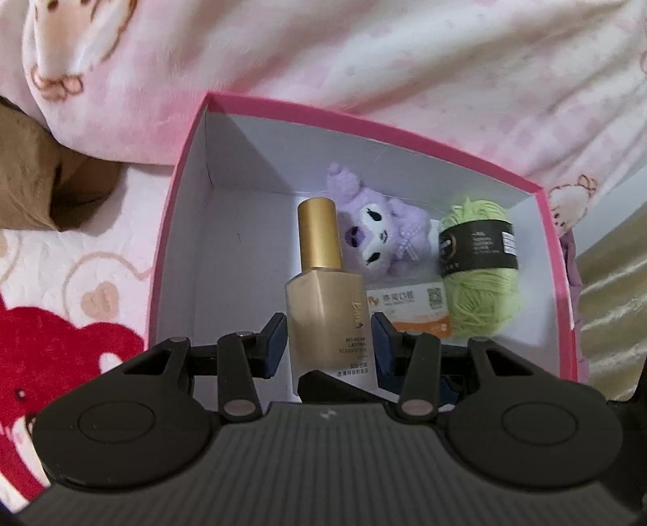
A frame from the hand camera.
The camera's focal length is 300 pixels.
Q: Say the depth of the box located at <178, 227>.
A: That's 5.4 inches.
Q: Does this frame include the bottle? Reply YES or NO.
A: YES.
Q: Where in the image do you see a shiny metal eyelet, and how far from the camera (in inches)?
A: This image doesn't seem to have a shiny metal eyelet in it.
Q: Tell me how far into the scene the point at <315, 54> sits, measured from the camera.
A: About 5.8 inches.
